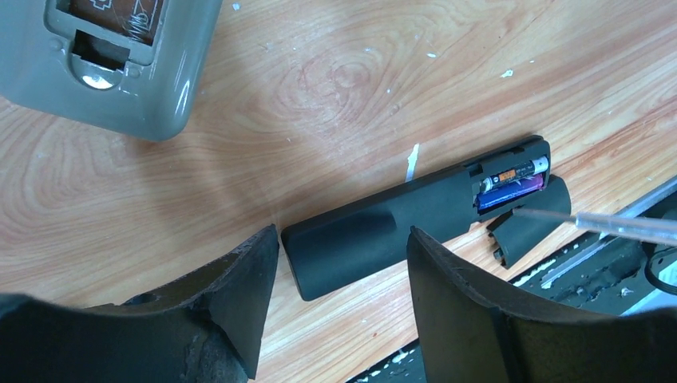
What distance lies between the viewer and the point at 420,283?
12.4 cm

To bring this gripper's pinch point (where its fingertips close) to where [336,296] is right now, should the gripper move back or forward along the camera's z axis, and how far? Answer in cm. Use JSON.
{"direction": "forward", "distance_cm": 3.0}

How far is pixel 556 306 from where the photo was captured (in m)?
0.07

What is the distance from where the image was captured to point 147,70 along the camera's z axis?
0.10 metres

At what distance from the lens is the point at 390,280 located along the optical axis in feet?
0.62

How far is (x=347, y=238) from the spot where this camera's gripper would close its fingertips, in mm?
6

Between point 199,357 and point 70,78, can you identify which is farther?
point 70,78

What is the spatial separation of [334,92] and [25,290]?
0.14m

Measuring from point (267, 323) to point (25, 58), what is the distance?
0.14 metres

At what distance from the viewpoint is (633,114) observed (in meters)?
0.22

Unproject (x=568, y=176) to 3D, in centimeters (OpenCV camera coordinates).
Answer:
(14.1, -1.1, 21.6)

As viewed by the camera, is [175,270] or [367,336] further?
[367,336]

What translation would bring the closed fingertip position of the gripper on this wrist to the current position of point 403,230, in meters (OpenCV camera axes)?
(0.029, 0.000, 0.015)

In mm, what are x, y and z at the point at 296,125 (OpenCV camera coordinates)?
(-19, -28, 139)

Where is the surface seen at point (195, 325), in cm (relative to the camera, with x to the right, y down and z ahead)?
(-2.8, 2.5, 6.4)

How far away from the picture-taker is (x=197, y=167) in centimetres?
13.0

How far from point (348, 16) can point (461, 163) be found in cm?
8.8

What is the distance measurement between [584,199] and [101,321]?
10.65 inches

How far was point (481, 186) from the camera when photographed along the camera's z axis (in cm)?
17.2

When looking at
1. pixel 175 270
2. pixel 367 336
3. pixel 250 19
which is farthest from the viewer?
pixel 367 336

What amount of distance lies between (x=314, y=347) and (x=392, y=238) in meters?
0.08

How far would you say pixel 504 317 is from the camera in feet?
0.20

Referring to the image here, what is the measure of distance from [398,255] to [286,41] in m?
0.11

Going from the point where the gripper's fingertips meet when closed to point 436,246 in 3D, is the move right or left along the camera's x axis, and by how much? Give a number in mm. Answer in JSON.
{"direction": "right", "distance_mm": 33}

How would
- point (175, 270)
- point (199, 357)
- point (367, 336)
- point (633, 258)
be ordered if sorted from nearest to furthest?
1. point (199, 357)
2. point (175, 270)
3. point (367, 336)
4. point (633, 258)

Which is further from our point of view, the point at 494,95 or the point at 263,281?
the point at 494,95

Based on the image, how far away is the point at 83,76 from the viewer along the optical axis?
90 millimetres
